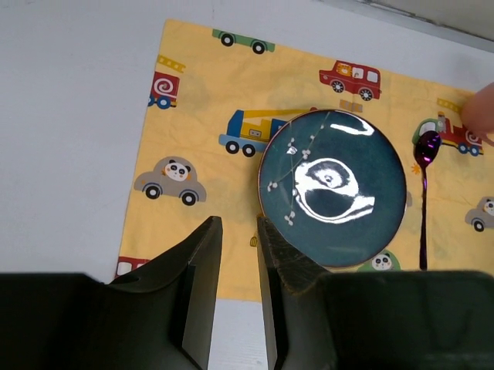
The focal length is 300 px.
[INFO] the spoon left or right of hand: right
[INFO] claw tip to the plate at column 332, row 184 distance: 29.8 centimetres
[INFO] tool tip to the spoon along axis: 24.4 centimetres
